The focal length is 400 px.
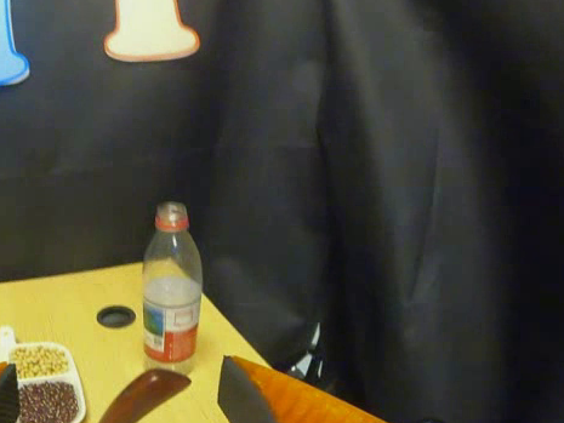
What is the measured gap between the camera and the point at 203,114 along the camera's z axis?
0.655 m

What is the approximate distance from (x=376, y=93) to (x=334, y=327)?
50.9 centimetres

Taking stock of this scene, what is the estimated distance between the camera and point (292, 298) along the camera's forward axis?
781mm

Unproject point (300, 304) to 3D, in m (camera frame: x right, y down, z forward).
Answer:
(0.048, 0.213, 0.790)

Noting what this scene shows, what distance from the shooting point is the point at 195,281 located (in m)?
0.348

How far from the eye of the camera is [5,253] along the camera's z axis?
506 mm

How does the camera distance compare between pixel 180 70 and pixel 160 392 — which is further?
pixel 180 70

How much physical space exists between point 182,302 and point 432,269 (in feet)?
1.613

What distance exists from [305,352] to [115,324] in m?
0.530

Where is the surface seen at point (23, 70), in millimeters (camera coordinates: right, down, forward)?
(-370, -252, 457)

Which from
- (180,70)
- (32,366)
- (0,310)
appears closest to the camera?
(32,366)

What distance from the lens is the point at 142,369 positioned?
377 mm

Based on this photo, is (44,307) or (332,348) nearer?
(44,307)

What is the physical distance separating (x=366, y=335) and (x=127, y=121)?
24.02 inches

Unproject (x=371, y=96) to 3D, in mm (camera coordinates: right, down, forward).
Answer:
(176, -222, 665)

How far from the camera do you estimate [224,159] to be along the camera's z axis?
69.0cm

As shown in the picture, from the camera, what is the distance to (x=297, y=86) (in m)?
0.698

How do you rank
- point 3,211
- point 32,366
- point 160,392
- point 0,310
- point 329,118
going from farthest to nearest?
point 329,118, point 3,211, point 0,310, point 32,366, point 160,392

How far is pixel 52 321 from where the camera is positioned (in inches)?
16.47

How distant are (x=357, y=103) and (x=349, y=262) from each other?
0.322 metres

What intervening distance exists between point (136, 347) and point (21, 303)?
199 millimetres

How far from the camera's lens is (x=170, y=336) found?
0.352 m

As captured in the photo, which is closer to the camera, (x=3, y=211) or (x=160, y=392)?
(x=160, y=392)
